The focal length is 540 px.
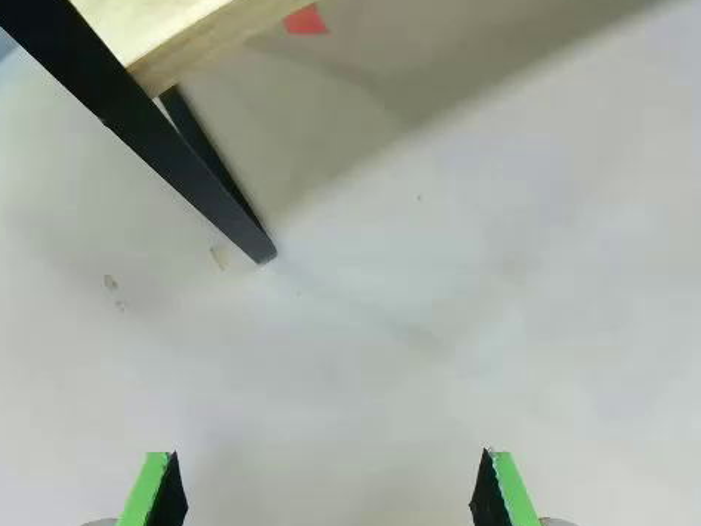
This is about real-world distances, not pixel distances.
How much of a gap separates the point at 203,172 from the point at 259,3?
5.6 centimetres

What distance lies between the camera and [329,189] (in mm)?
257

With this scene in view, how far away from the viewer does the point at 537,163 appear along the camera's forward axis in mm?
253

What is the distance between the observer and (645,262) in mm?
240

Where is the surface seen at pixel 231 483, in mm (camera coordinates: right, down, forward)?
(-55, 102, 230)

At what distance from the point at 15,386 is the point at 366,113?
236 millimetres

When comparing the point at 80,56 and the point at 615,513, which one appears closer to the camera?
the point at 80,56

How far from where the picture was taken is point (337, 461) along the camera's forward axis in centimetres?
23.0

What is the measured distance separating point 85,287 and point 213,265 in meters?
0.072

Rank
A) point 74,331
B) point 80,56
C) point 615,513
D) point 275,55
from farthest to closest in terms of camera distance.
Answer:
point 275,55, point 74,331, point 615,513, point 80,56

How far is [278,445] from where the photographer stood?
0.763 feet

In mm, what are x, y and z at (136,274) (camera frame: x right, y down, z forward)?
(-106, 4, 254)

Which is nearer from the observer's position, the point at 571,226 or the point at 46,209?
the point at 571,226

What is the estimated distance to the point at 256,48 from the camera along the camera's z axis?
278mm

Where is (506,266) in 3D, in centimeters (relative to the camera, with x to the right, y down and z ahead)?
(7.3, 0.1, 24.4)

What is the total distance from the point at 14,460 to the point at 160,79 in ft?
0.798

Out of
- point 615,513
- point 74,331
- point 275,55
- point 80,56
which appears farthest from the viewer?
point 275,55

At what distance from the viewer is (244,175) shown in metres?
0.261

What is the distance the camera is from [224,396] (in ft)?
0.783

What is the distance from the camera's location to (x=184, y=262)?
25.3cm

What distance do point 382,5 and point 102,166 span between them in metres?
0.178

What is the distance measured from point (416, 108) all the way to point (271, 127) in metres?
0.074

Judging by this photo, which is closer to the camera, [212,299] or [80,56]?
[80,56]
